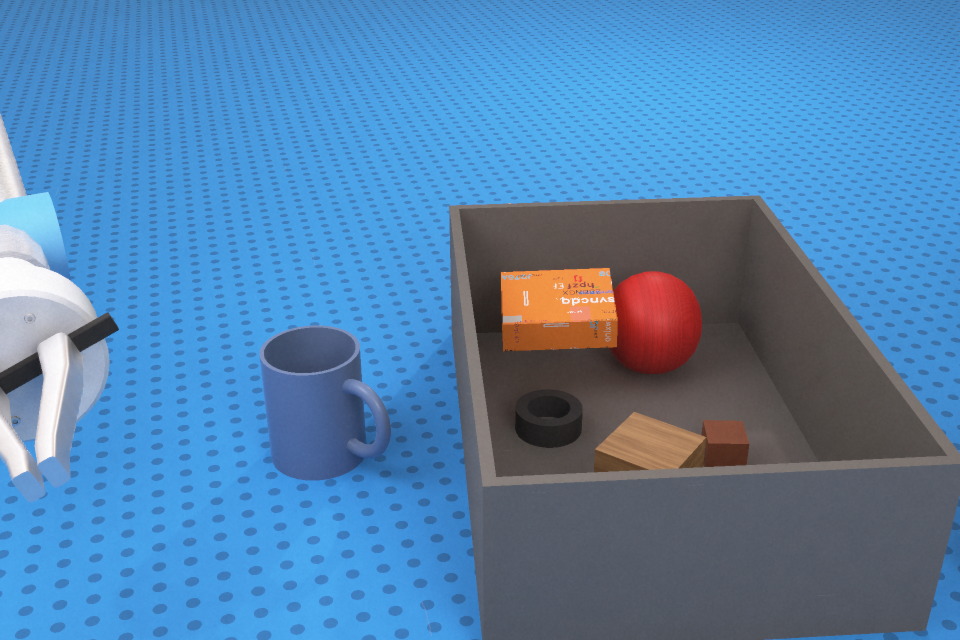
Looking through the camera, the mug at (318, 403) is about 29.5 inches away.
The block at (725, 443) sits 30.2 inches from the camera.
Relative to the camera, the box at (558, 310) sits at a depth of 32.7 inches.
Point (147, 110) lies at roughly 59.9 inches from the camera.
Between point (883, 445) and point (498, 457), the one that comes first in depth is point (883, 445).
How much farther point (451, 216) is than point (751, 605) from the camera: 10.2 inches.
